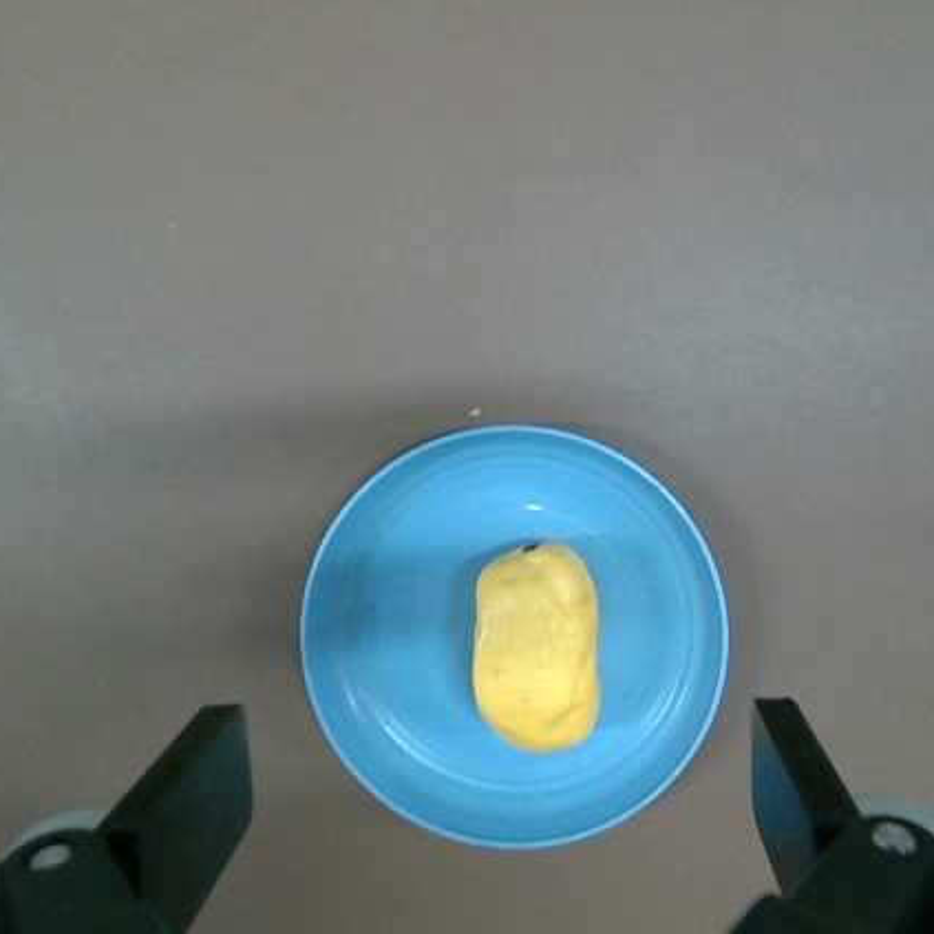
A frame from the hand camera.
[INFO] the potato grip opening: 5.4 cm
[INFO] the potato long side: 9.0 cm
